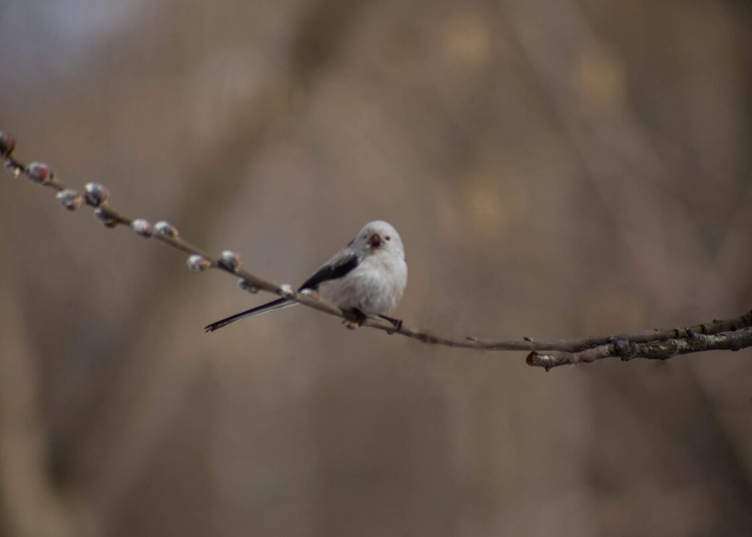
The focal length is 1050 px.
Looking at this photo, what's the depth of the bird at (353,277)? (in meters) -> 0.558m
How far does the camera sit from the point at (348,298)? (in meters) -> 0.559m
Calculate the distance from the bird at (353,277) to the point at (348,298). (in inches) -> 0.5in
